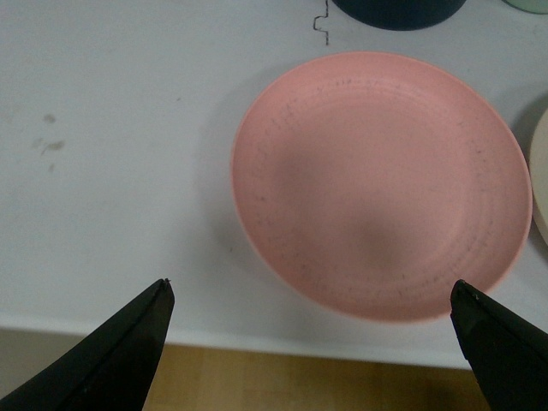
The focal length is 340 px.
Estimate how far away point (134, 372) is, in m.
0.080
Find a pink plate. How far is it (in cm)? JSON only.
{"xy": [381, 184], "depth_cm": 28.1}
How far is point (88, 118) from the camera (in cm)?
30.9
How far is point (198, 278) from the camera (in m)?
0.257
